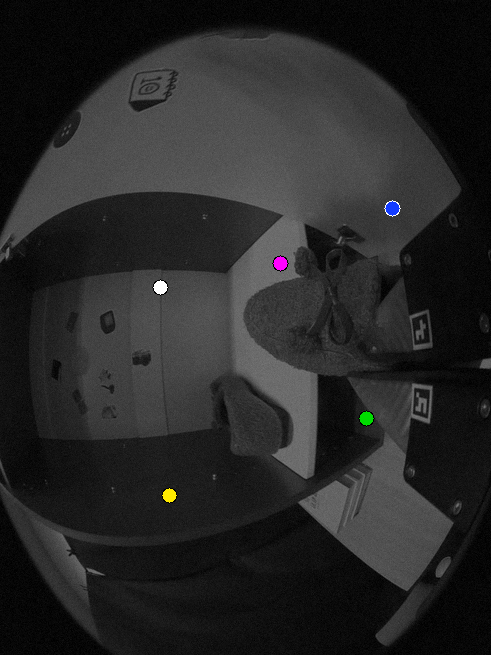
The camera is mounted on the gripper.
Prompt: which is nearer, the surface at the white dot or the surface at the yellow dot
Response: Pretty sure it's the surface at the yellow dot.

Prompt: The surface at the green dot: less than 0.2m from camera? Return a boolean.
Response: False

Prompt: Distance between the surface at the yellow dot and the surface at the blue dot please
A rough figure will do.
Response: It's about 0.47m.

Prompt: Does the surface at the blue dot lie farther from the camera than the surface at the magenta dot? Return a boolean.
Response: False

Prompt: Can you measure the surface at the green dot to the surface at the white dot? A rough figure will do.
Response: It comes to 0.52m.

